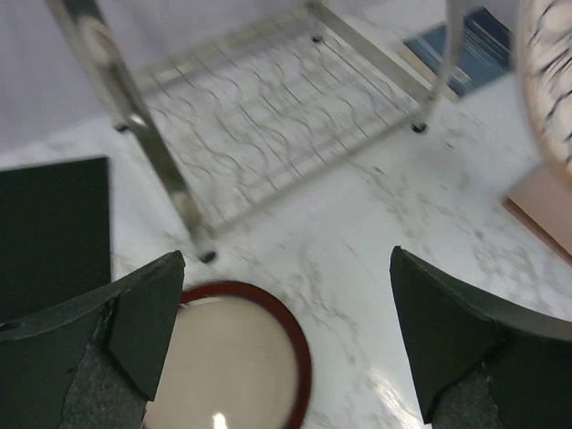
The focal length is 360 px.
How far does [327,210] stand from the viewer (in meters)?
0.491

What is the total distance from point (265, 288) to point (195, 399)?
0.462 feet

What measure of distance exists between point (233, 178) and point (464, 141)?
364 millimetres

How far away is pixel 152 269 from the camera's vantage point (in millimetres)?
118

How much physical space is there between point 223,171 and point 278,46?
0.288 m

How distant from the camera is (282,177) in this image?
51.5cm

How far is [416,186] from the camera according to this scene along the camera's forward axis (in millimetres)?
512

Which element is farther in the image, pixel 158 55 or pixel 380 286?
pixel 158 55

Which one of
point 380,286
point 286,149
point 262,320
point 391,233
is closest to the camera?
point 262,320

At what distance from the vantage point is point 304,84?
60.5 cm

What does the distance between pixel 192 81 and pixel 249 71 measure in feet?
0.325

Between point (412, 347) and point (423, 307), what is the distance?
0.77 inches

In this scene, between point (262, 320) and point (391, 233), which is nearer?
point (262, 320)

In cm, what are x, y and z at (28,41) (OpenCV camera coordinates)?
(-31.1, -20.9, 43.1)

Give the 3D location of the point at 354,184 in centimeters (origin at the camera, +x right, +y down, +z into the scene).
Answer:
(9.8, -4.2, 51.1)

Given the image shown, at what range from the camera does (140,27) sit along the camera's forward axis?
50.0 cm

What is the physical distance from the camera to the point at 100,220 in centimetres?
47.2

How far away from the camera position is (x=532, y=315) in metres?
0.081

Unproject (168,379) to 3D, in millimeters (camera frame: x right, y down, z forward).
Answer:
(-128, 179, 387)

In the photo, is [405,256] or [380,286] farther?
[380,286]

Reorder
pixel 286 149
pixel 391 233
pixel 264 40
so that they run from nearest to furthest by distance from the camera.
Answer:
pixel 391 233
pixel 286 149
pixel 264 40

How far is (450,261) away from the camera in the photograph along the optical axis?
45.9cm

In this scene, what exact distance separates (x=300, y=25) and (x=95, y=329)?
2.195 feet
